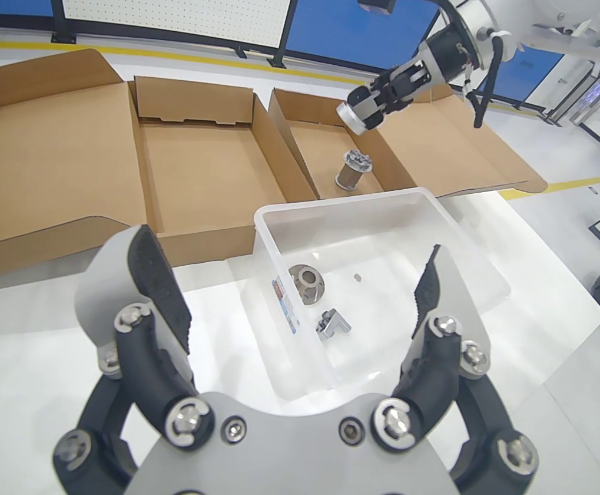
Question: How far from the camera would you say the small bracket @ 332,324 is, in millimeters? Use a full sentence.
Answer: The camera is separated from the small bracket @ 332,324 by 358 mm.

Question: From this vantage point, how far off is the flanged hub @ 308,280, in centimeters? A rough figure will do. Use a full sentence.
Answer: The z-distance from the camera to the flanged hub @ 308,280 is 38 cm.

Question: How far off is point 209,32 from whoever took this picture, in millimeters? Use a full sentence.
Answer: In camera coordinates, point 209,32 has a depth of 1620 mm.

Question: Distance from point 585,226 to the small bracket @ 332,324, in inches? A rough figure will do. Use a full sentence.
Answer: The small bracket @ 332,324 and point 585,226 sit about 92 in from each other.

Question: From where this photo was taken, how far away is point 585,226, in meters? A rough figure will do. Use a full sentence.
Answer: The distance from the camera to point 585,226 is 1.82 m.

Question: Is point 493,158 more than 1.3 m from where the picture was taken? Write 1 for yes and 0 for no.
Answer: 0

